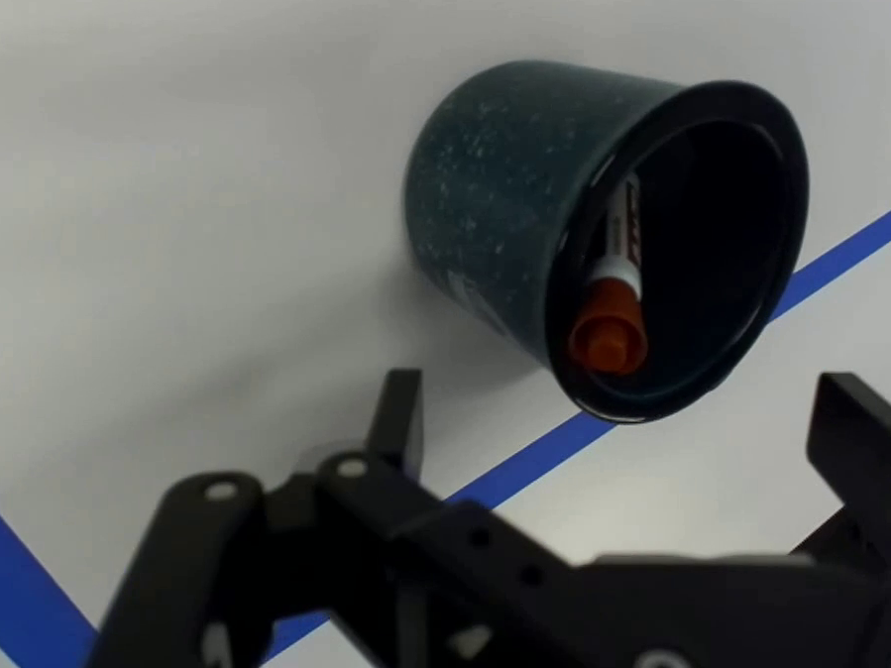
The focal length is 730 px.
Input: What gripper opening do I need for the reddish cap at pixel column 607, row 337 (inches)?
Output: The estimated width of the reddish cap at pixel column 607, row 337 is 0.7 in.
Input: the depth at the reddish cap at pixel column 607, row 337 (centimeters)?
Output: Relative to the camera, the reddish cap at pixel column 607, row 337 sits at a depth of 18.0 cm.
